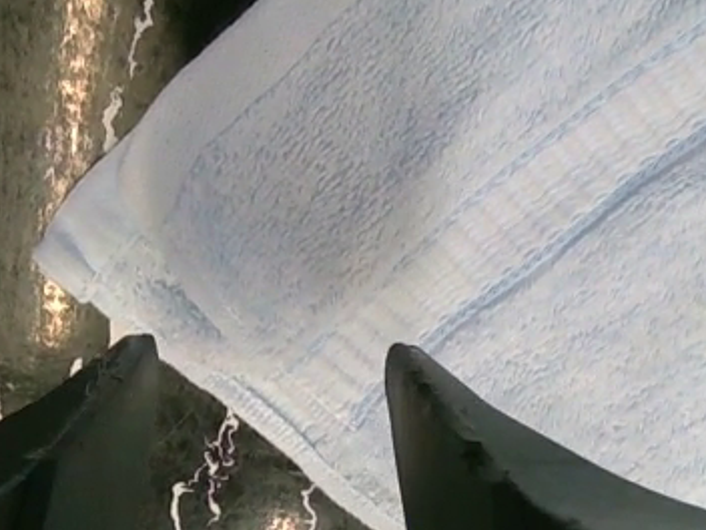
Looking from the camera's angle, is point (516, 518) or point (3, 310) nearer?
point (516, 518)

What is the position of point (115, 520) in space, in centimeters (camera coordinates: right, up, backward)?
(-3.5, -3.8, -11.2)

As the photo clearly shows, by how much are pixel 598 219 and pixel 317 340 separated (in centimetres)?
6.8

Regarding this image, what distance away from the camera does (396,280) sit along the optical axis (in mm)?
178

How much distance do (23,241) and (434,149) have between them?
92 mm

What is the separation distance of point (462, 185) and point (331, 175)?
28 mm

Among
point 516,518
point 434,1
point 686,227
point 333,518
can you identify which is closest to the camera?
point 516,518

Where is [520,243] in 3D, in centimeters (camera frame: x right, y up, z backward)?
(3.7, 0.5, -17.7)

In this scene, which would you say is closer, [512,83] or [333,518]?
[512,83]

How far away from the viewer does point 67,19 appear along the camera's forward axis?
0.486ft

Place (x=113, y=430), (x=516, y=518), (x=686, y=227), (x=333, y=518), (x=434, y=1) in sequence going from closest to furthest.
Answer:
(x=516, y=518) < (x=113, y=430) < (x=434, y=1) < (x=686, y=227) < (x=333, y=518)

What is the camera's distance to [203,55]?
154 mm

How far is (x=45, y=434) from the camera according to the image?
91mm

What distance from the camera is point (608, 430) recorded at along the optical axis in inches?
7.88

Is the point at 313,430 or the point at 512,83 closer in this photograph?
the point at 512,83

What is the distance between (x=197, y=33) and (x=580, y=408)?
0.126m

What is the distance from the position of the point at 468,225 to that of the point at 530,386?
45 mm

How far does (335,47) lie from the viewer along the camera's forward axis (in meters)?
0.155

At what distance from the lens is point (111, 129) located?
0.158m

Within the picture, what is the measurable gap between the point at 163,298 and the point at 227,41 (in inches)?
2.32

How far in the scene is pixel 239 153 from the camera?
16.3cm

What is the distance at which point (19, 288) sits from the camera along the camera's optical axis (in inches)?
6.73

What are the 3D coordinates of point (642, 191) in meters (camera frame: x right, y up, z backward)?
(0.062, 0.016, -0.175)
